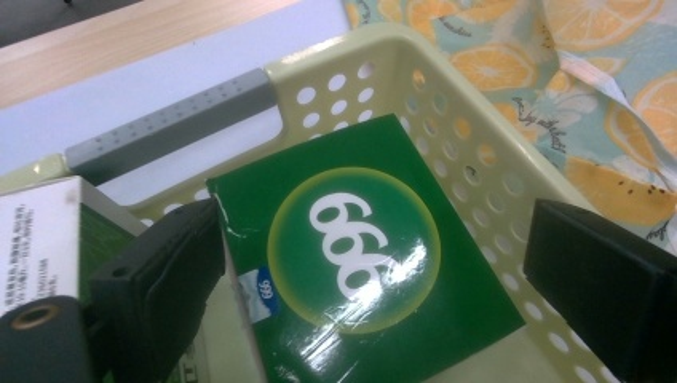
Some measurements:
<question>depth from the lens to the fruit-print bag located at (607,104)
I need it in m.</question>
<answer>0.153 m.</answer>
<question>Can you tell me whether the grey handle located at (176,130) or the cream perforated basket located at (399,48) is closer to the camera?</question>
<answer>The grey handle.</answer>
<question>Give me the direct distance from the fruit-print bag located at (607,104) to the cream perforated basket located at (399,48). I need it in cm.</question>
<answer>9.6 cm.</answer>
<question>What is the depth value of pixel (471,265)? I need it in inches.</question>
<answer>4.2 in.</answer>
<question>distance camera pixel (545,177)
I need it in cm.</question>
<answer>11.7 cm.</answer>
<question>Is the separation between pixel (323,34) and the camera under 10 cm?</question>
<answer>No.</answer>
